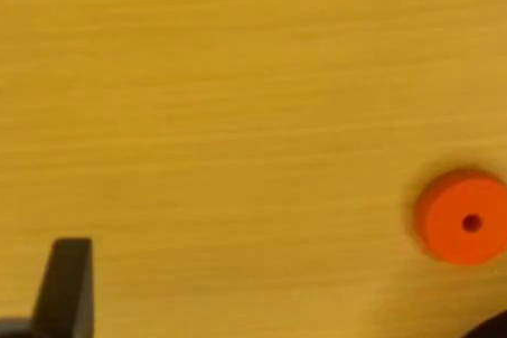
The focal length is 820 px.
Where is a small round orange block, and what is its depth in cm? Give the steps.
Location: (467, 207)
Endpoints: (467, 170), (467, 264)
Apparent size = 264 - 170 = 94 px
Physical size ~ 3.7 cm
Distance from the camera = focal length * physical size / apparent size = 820 * 3.7 / 94 = 32.3 cm
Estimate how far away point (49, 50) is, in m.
0.294
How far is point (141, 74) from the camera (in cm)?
29.7
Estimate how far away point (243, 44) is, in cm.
29.3
